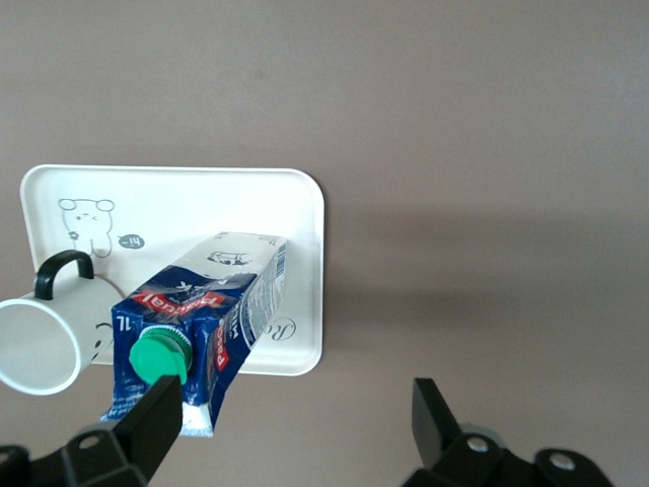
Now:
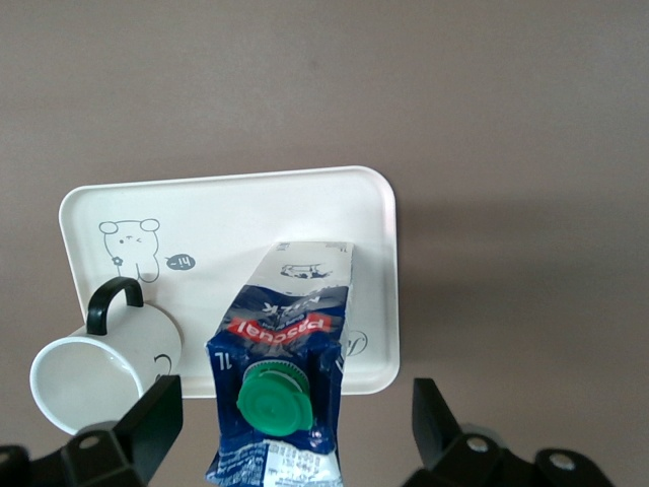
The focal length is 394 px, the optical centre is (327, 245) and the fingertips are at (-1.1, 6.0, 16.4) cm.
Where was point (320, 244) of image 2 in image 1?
[255, 236]
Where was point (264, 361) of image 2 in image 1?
[155, 326]
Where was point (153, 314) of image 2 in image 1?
[102, 286]
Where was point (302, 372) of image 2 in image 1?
[186, 338]
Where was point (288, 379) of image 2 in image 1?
[171, 341]
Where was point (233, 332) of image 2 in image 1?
[138, 301]
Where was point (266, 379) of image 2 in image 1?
[153, 340]
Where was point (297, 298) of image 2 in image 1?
[211, 280]
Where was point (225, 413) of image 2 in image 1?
[120, 365]
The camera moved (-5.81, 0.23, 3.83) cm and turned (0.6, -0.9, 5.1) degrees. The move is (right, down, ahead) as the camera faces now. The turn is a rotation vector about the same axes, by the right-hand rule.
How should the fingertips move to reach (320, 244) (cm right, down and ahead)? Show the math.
Same point in image 1: (255, 236)
Lens distortion: small
With the camera's turn undone = (255, 236) rotated by (-0.6, 0.9, -5.1) degrees = (261, 246)
Shift in x = 261 − 320 = -59 px
Pixels from centre = 261 − 327 = -66 px
Depth = (focal length × move right − pixels from centre × move ahead) / shift = (394 × (-5.81) − (-66) × 3.83) / (-59) = (-2289.14 − (-252.78)) / (-59) = -2036.36 / (-59) = 34.5 cm
Right of the camera = (x − centre x) × depth / focal length = (320 − 327) × 34.5 / 394 = -0.6 cm
Down from the camera = (y − centre y) × depth / focal length = (244 − 245) × 34.5 / 394 = -0.1 cm
From the fingertips = (right, down, depth) − fingertips = (-0.6, -0.1, 34.5) − (-1.1, 6.0, 16.4) = (0.5, -6.1, 18.1) cm
Would the fingertips close on that exact spot? no
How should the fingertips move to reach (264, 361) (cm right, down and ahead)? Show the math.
Same point in image 1: (155, 326)
Lens distortion: small
With the camera's turn undone = (155, 326) rotated by (-0.6, 0.9, -5.1) degrees = (170, 344)
Shift in x = 170 − 264 = -94 px
Pixels from centre = 170 − 327 = -157 px
Depth = (focal length × move right − pixels from centre × move ahead) / shift = (394 × (-5.81) − (-157) × 3.83) / (-94) = (-2289.14 − (-601.31)) / (-94) = -1687.83 / (-94) = 18.0 cm
Right of the camera = (x − centre x) × depth / focal length = (264 − 327) × 18.0 / 394 = -2.9 cm
Down from the camera = (y − centre y) × depth / focal length = (361 − 245) × 18.0 / 394 = 5.3 cm
From the fingertips = (right, down, depth) − fingertips = (-2.9, 5.3, 18.0) − (-1.1, 6.0, 16.4) = (-1.8, -0.7, 1.6) cm
Would the fingertips close on that exact spot? no
